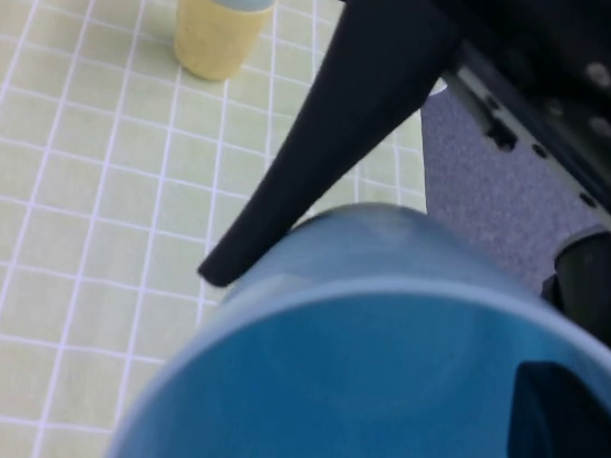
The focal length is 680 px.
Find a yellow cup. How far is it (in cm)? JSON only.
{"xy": [220, 33], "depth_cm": 56.8}
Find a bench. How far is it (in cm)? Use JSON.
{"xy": [57, 189], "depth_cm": 49.5}
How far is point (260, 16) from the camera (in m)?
0.564
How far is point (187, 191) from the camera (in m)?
0.537
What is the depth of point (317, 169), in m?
0.133
